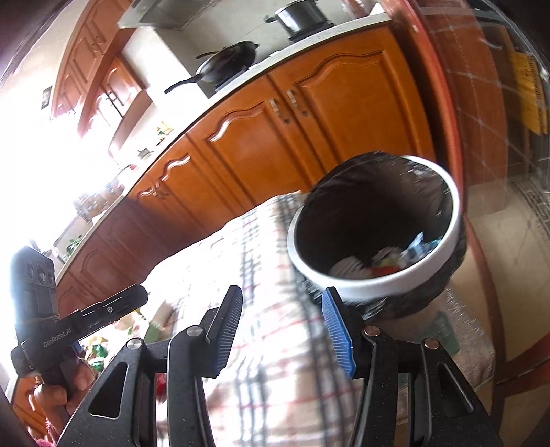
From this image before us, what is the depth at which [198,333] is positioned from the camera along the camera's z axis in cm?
7.2

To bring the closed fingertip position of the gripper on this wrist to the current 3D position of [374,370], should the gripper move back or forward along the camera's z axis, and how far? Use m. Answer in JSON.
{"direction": "back", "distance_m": 0.076}

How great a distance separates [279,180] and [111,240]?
1195 millimetres

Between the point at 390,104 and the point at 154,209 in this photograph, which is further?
the point at 154,209

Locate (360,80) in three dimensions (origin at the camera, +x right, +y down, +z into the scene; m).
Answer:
(0.245, -0.464, 0.476)

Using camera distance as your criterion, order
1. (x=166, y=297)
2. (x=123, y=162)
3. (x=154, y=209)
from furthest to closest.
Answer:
(x=123, y=162) > (x=154, y=209) > (x=166, y=297)

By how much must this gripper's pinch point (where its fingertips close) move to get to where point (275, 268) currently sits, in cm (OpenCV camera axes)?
(-0.5, 0.1, 10.6)

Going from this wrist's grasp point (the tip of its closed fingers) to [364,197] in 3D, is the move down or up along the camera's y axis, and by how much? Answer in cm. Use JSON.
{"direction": "up", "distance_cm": 9.1}

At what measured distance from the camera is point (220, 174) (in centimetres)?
88.0

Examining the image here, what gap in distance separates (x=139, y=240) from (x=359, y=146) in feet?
4.822

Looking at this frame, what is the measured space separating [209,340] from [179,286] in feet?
1.081

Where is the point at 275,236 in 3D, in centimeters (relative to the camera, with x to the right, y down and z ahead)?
(-0.5, 0.2, 28.5)

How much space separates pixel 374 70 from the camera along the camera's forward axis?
43.6 centimetres

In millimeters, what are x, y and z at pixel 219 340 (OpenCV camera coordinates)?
(-24, 42, 74)

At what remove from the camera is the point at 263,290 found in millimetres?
228

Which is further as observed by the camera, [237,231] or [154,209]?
[154,209]

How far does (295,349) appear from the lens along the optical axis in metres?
0.155

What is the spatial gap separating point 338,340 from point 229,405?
5.51 inches

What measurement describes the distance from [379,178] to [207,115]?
0.699 metres

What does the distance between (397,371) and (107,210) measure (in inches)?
63.02

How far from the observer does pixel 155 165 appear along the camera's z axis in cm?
92.8

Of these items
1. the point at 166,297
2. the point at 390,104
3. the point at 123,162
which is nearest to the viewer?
the point at 166,297

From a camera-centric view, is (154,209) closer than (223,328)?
No

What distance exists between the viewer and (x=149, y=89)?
87.2 cm

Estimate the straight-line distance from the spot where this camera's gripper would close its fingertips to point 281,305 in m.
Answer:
0.074

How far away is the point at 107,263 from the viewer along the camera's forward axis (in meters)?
1.051

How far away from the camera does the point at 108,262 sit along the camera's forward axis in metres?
1.061
